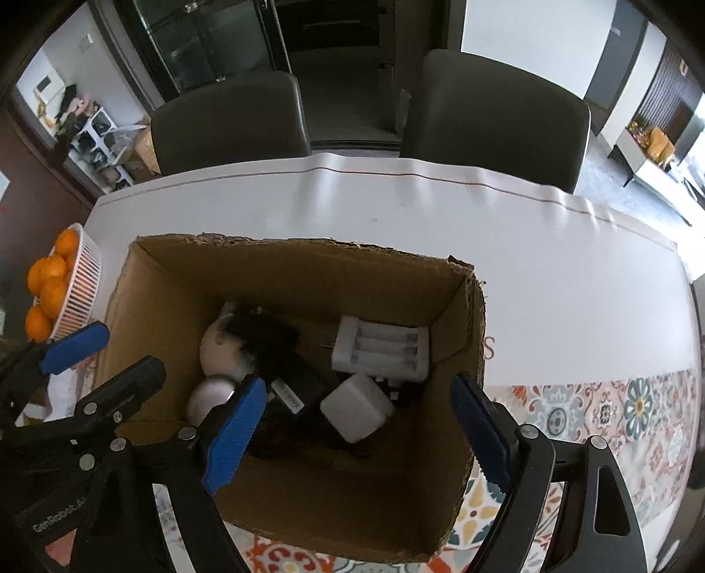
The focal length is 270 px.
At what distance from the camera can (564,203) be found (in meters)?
0.307

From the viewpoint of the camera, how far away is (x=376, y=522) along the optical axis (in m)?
0.121

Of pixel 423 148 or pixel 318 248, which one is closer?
pixel 318 248

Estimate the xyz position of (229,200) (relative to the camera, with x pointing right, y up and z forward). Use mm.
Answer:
(-186, 151, 348)

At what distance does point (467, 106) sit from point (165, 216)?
1.888 feet

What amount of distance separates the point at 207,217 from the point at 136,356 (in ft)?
0.827

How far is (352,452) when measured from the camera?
222mm

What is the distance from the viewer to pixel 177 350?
0.213 metres

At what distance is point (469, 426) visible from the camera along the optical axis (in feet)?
0.285

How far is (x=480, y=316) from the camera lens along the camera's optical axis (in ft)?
0.378

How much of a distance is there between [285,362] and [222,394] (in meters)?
0.063

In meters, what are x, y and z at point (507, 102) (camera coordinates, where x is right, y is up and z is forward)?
(0.284, 0.378, 0.345)

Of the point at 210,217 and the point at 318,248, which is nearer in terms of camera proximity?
the point at 318,248

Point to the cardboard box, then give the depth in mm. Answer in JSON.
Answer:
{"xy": [458, 352], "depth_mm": 138}

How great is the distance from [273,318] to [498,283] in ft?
0.807

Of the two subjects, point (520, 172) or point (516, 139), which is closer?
point (516, 139)

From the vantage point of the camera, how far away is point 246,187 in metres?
0.353

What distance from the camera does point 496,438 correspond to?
0.224ft
